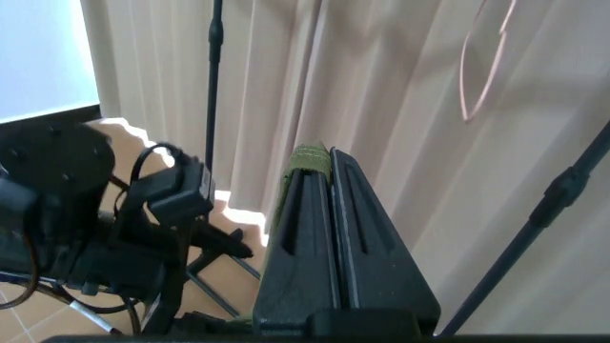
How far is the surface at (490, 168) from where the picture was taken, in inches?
28.3 inches
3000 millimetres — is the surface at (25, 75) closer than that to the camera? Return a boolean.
true
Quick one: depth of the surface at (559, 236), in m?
0.719 metres
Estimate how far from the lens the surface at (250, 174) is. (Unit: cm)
117.6 centimetres
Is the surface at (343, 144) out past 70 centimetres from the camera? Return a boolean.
true
